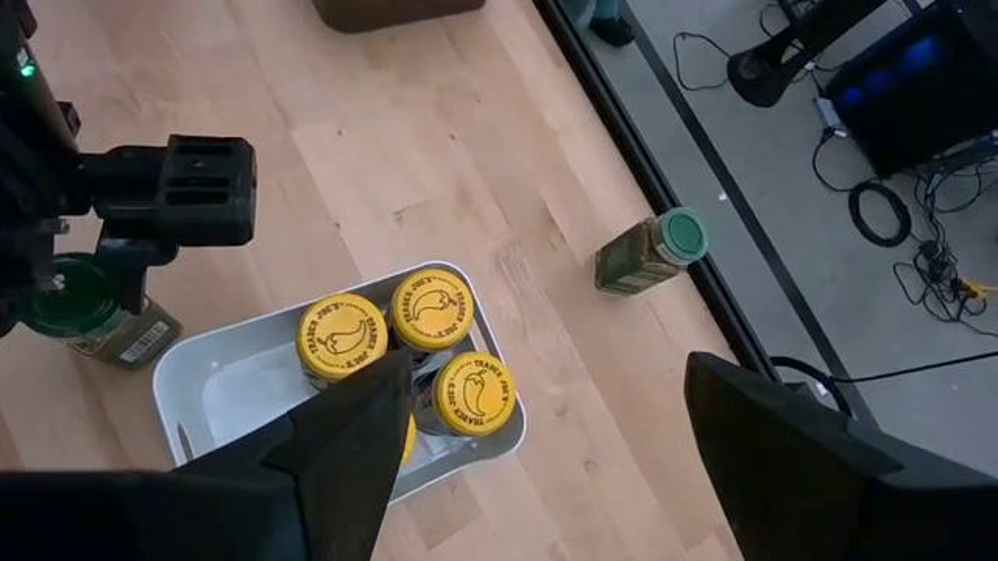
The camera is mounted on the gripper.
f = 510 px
Check whether the width of the green-lidded spice jar at 652,251 is under 7 centimetres.
=> yes
Let me know the depth of the green-lidded spice jar at 652,251. Answer in a sentence.
=> Relative to the camera, the green-lidded spice jar at 652,251 sits at a depth of 40 centimetres.
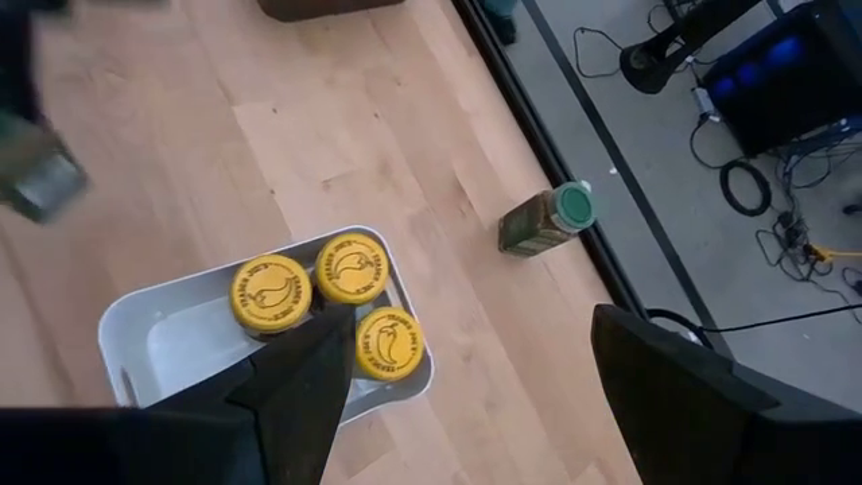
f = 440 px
Let me know the depth of the green-lidded spice jar at 546,221. Answer in a sentence.
=> Relative to the camera, the green-lidded spice jar at 546,221 sits at a depth of 40 centimetres.
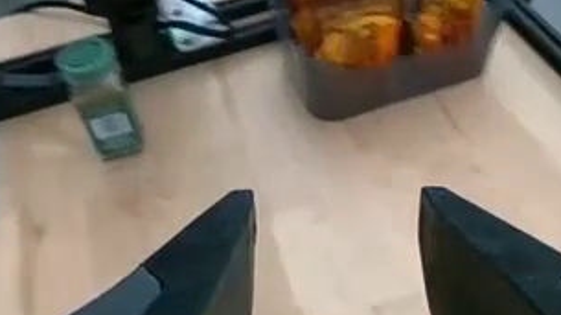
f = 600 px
Let me know the depth of the green-lidded spice jar at 87,67. Answer in a sentence.
=> Relative to the camera, the green-lidded spice jar at 87,67 sits at a depth of 47 centimetres.
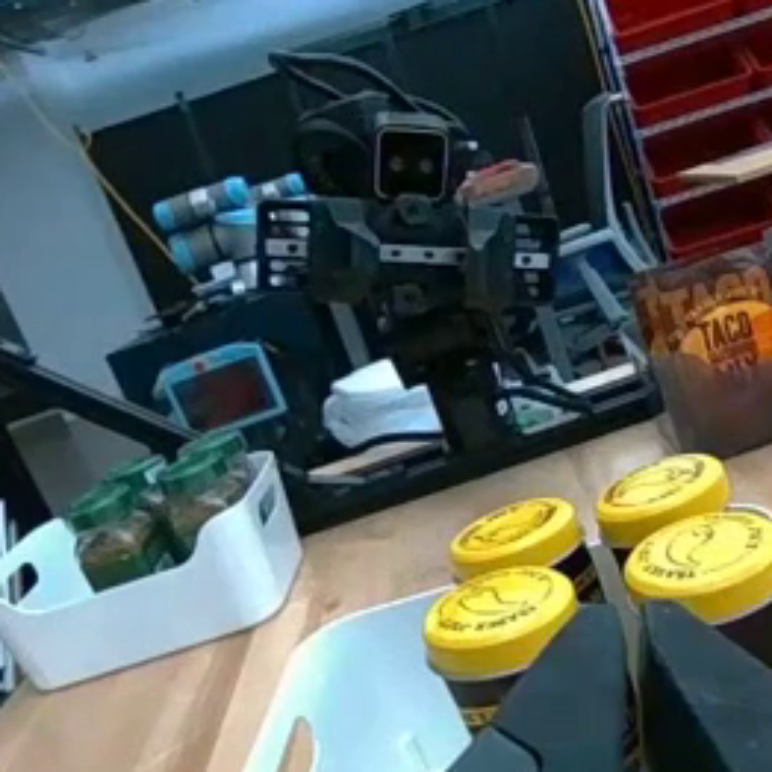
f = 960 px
Let me know the depth of the green-lidded spice jar at 125,555. Answer in a sentence.
=> Relative to the camera, the green-lidded spice jar at 125,555 sits at a depth of 61 centimetres.
